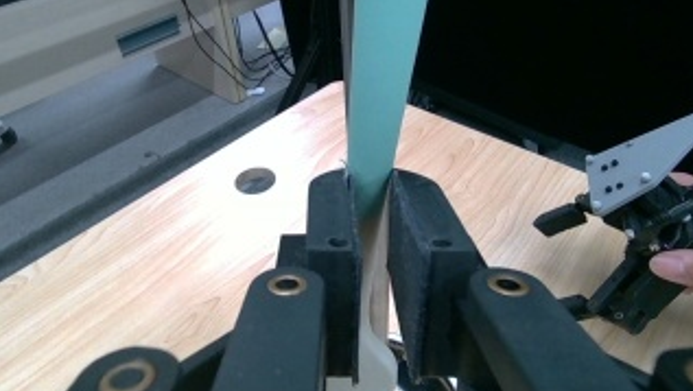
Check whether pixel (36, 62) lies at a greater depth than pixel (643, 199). Yes.
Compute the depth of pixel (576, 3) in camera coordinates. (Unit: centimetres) 84.7 cm.
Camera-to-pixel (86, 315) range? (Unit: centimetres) 43.3 cm.
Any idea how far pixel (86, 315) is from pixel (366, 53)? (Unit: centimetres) 45.0 cm.
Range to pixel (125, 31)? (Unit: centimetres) 139.1 cm.
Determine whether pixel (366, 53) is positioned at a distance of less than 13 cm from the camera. Yes.
